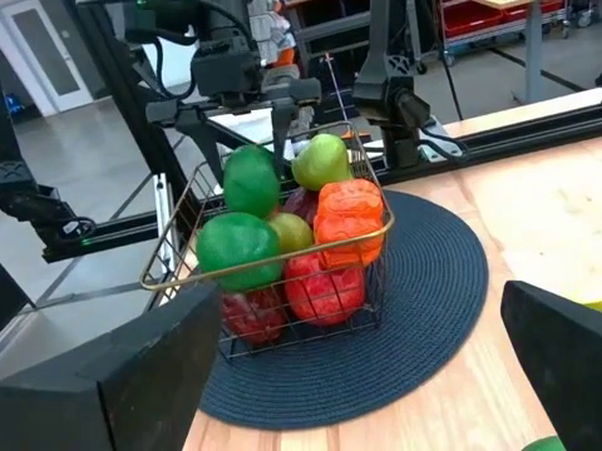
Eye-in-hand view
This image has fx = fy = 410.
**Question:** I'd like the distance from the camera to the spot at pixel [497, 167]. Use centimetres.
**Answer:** 56.8 cm

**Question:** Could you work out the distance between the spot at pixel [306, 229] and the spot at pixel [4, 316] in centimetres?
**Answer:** 219.8 cm

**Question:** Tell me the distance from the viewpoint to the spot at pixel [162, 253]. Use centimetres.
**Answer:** 59.5 cm

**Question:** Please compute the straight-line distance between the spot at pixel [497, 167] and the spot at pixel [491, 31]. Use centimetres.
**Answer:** 346.4 cm

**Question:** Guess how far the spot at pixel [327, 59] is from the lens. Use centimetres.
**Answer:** 338.0 cm

